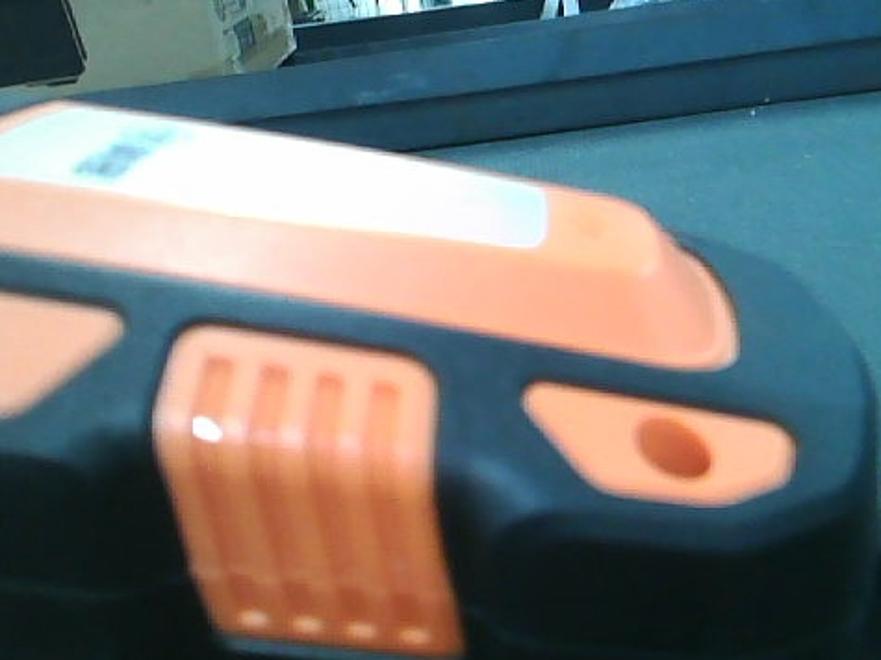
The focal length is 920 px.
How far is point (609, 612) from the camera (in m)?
0.064
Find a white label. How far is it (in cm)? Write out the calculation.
Location: (212, 167)
Edges: (2, 134), (546, 222)
Size in pixels = √((546 − 2)² + (222 − 134)²) = 551 px
Actual size ≈ 5.3 cm
Distance from the camera = focal length × actual size / size in pixels = 920 × 5.3 / 551 = 8.8 cm
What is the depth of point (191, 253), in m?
0.073
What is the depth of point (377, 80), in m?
0.732
